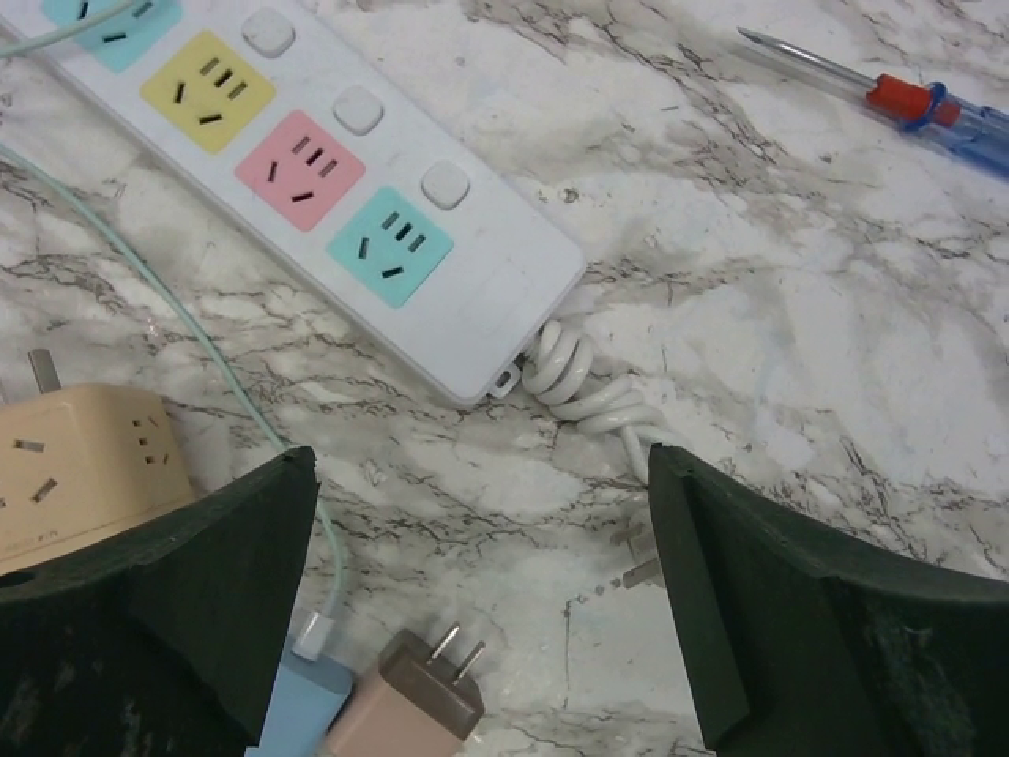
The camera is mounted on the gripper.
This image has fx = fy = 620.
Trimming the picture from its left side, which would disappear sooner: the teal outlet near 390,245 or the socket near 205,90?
the socket
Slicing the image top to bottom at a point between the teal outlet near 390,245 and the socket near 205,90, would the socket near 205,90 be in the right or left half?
left
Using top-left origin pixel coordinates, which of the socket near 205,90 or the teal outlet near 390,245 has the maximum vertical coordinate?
the teal outlet
